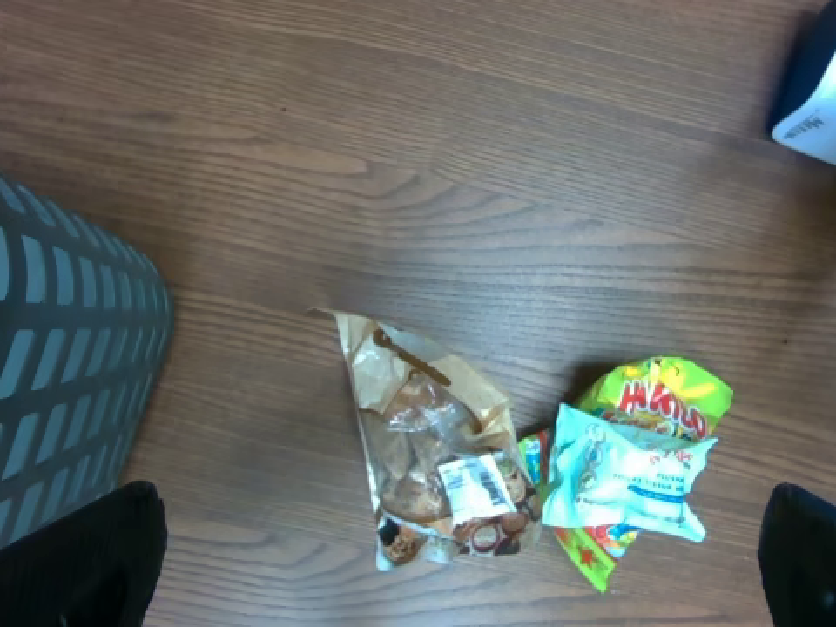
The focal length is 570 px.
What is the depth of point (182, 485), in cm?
41.1
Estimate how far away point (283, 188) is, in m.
0.42
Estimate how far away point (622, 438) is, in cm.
37.6
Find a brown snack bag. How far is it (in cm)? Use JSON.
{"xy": [455, 495], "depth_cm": 39.1}
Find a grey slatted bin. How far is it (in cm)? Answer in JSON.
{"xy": [32, 302], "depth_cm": 20.9}
